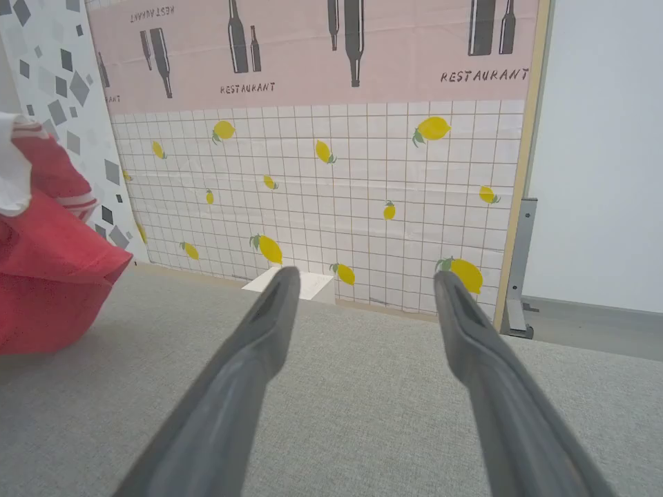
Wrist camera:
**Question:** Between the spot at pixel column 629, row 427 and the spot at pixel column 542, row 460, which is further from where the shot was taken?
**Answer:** The spot at pixel column 629, row 427.

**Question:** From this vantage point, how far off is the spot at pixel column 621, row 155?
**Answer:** ~77.1 centimetres.

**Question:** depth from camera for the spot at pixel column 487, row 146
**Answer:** ~73.6 centimetres.

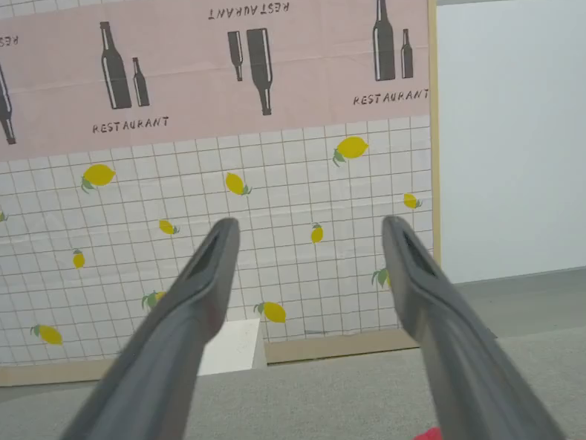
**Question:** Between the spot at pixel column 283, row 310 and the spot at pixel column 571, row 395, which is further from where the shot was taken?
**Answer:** The spot at pixel column 283, row 310.

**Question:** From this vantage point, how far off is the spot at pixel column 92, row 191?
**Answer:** ~87.5 centimetres.

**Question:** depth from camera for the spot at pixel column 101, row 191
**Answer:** ~87.6 centimetres.

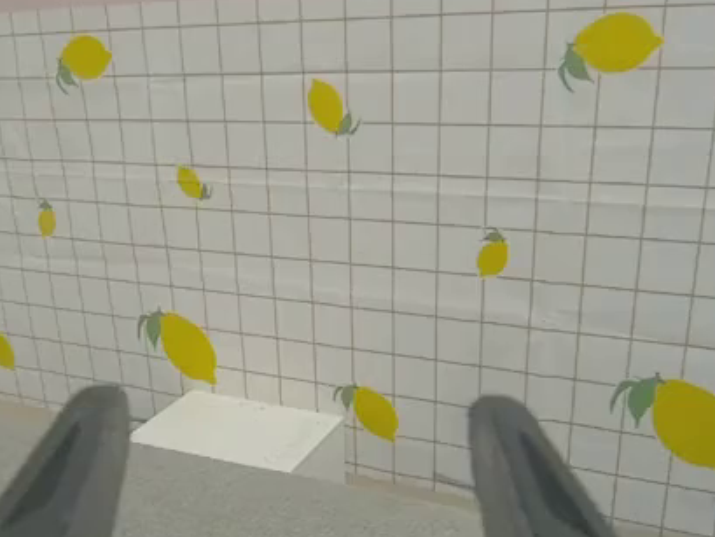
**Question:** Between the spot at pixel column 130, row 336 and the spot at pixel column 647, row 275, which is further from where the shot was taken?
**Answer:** The spot at pixel column 130, row 336.

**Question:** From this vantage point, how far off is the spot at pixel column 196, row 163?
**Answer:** ~102.2 centimetres.

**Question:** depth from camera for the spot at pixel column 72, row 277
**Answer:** ~115.0 centimetres.

